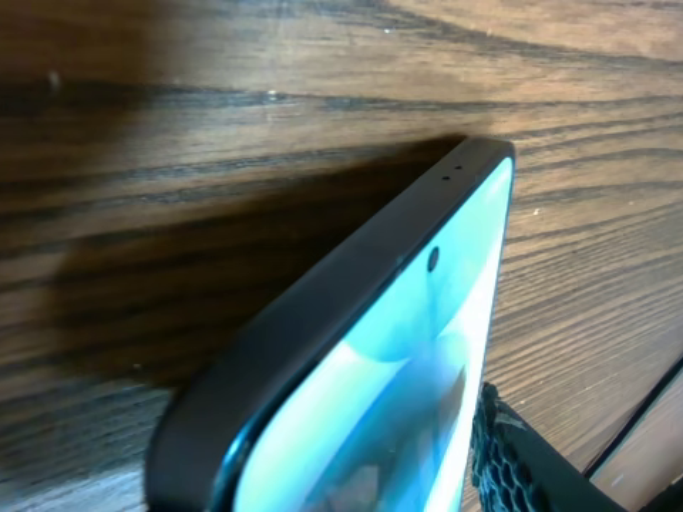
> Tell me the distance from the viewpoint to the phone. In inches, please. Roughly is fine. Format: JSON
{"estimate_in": 2}
